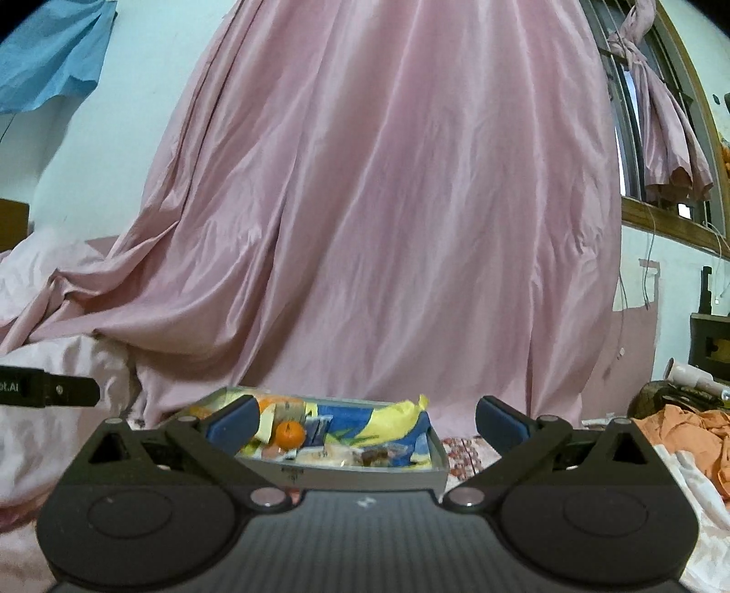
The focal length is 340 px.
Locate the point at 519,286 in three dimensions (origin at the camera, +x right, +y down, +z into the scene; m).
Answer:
(0.327, -0.065, 0.673)

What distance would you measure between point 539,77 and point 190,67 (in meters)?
0.97

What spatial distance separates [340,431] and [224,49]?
0.81 m

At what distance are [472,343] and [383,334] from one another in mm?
181

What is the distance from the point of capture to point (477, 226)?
593 mm

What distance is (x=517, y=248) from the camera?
65.0cm

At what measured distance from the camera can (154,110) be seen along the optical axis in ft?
2.31

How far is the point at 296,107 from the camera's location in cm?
61.4

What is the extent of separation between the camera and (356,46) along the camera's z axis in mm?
539

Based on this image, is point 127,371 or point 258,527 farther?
point 127,371

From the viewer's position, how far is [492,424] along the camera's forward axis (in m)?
0.11

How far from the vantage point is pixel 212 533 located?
1.68 inches

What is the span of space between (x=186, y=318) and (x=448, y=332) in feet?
1.51

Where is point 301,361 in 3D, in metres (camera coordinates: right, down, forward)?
(-0.129, 0.089, 0.649)

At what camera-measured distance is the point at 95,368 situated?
0.36 m

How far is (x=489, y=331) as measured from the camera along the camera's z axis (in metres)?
0.65

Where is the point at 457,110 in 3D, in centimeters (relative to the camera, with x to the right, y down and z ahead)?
(17.9, -41.3, 56.8)

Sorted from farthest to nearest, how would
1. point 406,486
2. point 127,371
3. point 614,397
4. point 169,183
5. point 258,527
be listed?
point 614,397 → point 169,183 → point 127,371 → point 406,486 → point 258,527

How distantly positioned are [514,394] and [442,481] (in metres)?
0.43

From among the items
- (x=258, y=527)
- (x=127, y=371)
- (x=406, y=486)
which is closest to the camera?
(x=258, y=527)

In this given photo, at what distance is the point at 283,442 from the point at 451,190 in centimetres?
50.5

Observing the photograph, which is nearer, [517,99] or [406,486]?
[406,486]

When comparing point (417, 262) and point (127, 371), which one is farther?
point (417, 262)
